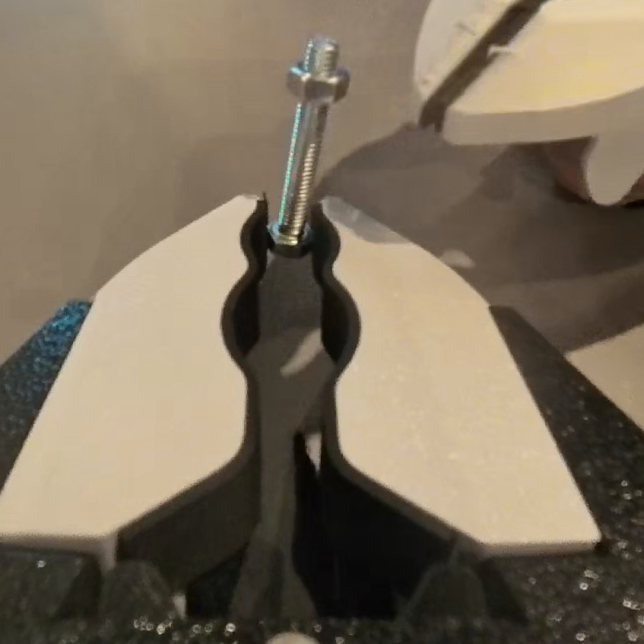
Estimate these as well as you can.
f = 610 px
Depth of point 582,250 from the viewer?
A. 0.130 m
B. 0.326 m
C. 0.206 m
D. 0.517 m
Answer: C
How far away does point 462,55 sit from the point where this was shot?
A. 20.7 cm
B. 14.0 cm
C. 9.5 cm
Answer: C
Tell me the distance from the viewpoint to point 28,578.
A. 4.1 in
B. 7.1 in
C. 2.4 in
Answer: C
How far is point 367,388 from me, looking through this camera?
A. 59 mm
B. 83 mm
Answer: B
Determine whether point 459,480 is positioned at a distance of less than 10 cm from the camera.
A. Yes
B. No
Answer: A
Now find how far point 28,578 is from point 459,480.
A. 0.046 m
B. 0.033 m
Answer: A
